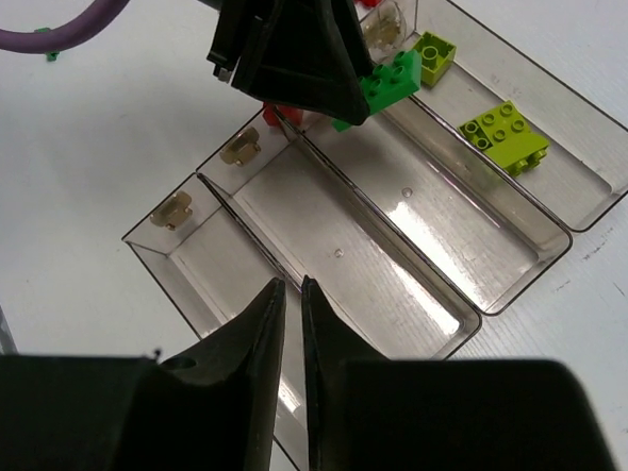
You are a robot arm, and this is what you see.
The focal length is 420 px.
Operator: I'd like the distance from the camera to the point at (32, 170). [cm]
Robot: 44.0 cm or so.
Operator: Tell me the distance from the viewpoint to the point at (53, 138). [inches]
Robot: It's roughly 17.5 in from the lens.
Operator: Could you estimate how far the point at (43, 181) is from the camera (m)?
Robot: It's 0.434 m away.
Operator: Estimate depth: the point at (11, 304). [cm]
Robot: Depth: 40.6 cm.
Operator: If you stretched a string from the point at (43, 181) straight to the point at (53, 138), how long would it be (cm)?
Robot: Somewhere around 4.9 cm.
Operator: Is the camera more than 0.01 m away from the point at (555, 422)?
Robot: Yes.
